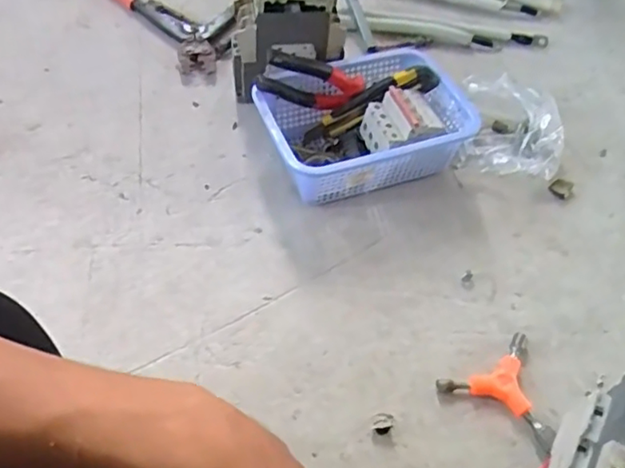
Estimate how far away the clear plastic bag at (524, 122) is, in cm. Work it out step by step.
Edges: (458, 150), (563, 150)
Physical size ~ 13.0 cm
Size in the image = 563 - 458 = 105 px
Focal length ~ 620 px
Depth = focal length * physical size / size in the image = 620 * 13.0 / 105 = 76.8 cm
